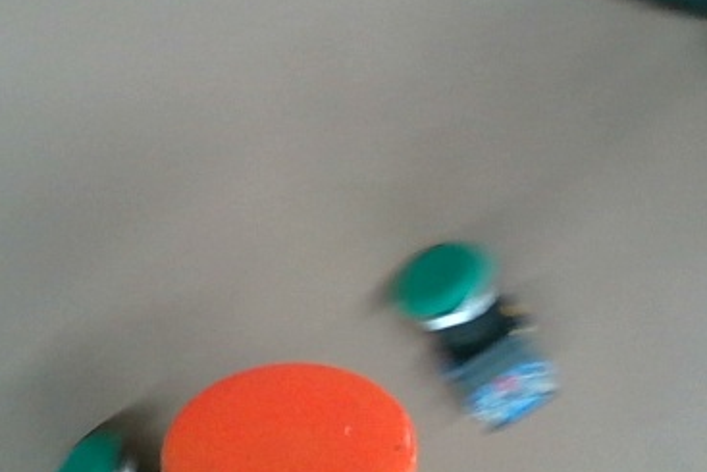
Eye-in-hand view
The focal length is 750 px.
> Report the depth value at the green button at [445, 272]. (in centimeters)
Maybe 29.3 cm.
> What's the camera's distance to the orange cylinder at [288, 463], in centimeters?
That's 12.3 cm.
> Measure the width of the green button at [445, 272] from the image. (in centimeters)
3.9 cm wide.
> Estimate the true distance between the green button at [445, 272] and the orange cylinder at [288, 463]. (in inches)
It comes to 7.1 in.
